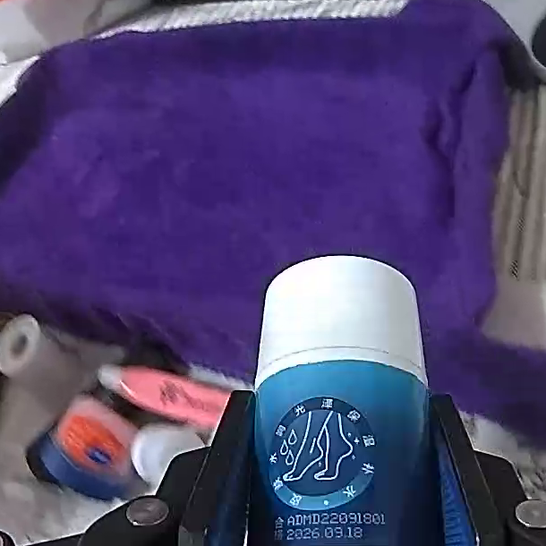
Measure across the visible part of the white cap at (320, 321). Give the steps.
Actual size ≈ 3.1 cm
Opposite edges: (262, 323), (418, 318)
Size in the image = sqrt((418 - 262)^2 + (323 - 318)^2) = 156 px
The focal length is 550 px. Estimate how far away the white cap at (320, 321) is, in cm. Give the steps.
Distance from the camera = focal length * actual size / size in the image = 550 * 3.1 / 156 = 10.9 cm
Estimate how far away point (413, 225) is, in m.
0.247
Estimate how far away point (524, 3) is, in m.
0.260
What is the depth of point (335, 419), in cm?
9.2
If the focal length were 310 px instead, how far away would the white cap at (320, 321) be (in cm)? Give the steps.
Distance from the camera = focal length * actual size / size in the image = 310 * 3.1 / 156 = 6.2 cm
